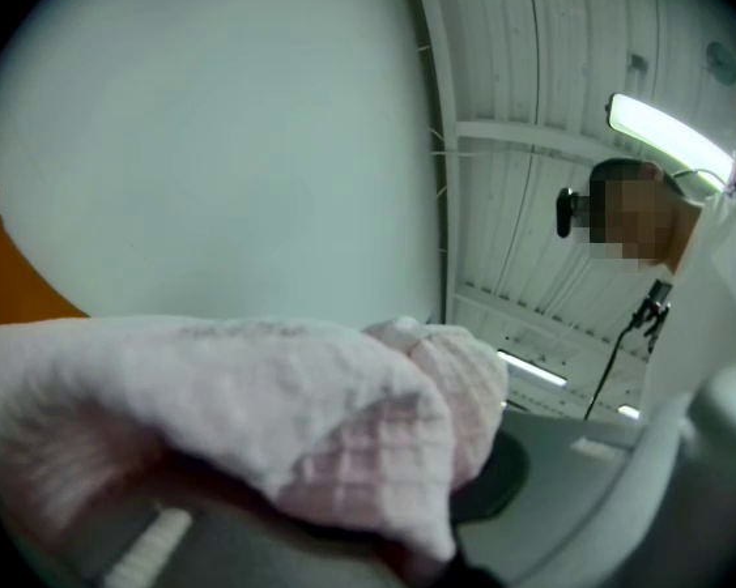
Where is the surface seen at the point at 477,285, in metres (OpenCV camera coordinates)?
(1.489, -0.122, 2.464)

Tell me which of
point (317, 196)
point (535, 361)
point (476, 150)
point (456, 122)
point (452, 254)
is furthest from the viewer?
point (535, 361)

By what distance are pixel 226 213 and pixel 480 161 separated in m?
1.746

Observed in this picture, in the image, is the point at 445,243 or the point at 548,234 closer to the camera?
the point at 548,234

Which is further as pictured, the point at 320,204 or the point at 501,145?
the point at 501,145

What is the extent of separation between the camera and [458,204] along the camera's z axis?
154.6cm

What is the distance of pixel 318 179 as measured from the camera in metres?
0.799

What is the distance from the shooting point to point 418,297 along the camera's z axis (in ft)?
7.188

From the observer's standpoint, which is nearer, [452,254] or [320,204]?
[320,204]

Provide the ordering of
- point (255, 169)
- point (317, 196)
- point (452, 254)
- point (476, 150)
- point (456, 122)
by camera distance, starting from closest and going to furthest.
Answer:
point (255, 169)
point (317, 196)
point (456, 122)
point (476, 150)
point (452, 254)

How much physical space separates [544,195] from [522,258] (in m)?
0.739

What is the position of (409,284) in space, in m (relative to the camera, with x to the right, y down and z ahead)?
(0.402, -0.095, 1.870)

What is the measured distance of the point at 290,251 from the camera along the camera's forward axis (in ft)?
2.718

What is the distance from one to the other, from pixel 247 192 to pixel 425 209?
1.420 m

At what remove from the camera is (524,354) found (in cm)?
290.2

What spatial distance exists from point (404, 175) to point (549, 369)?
12.964 feet

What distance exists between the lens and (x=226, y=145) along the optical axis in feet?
1.607

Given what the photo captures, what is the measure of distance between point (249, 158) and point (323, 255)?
0.533 m

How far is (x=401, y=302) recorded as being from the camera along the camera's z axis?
1870mm

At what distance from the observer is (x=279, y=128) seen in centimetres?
58.7

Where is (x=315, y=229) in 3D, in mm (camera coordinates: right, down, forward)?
(-243, -300, 885)

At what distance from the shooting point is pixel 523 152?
1006 mm

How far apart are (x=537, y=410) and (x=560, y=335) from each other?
5096 mm
